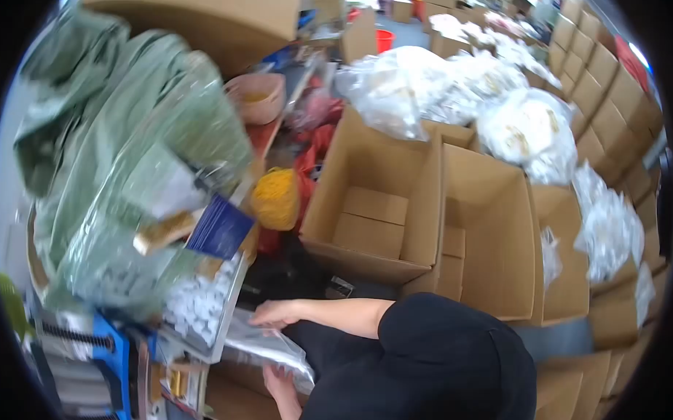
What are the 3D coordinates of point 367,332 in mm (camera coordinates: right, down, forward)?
(57, 222, 360)

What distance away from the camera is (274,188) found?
0.41 meters

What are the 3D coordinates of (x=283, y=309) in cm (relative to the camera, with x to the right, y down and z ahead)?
(-11.6, 21.7, 44.7)

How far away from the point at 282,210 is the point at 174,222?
0.719ft

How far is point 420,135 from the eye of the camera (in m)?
0.74

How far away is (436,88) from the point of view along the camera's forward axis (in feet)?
2.34

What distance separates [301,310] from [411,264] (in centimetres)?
28.6

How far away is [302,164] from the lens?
3.101ft

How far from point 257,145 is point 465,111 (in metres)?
0.80

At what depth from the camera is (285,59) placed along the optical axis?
32.31 inches

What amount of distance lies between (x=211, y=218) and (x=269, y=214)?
0.15 meters

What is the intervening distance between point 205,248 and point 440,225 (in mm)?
552

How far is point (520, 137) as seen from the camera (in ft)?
2.02

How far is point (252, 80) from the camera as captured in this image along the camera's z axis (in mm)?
643

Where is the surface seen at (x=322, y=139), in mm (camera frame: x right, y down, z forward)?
(-66, -347, 1060)

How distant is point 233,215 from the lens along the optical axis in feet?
1.00

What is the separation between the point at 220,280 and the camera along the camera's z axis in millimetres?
408
